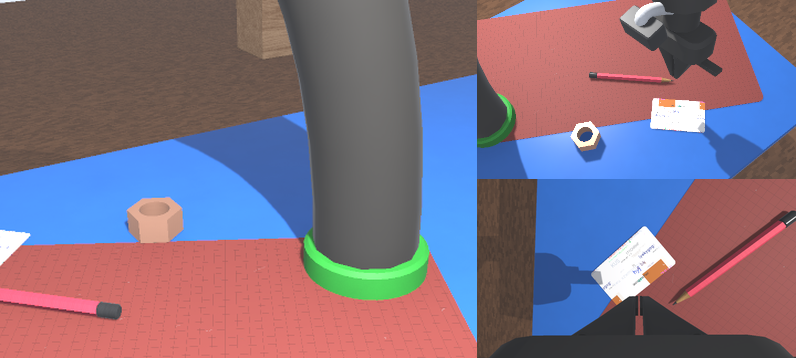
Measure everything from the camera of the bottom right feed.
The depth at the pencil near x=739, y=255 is eighteen centimetres.
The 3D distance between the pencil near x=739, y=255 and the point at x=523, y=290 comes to one hundred three centimetres.
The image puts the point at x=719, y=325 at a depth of twenty centimetres.
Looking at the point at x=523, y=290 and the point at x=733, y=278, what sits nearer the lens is the point at x=733, y=278.
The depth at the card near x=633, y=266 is twenty-one centimetres.
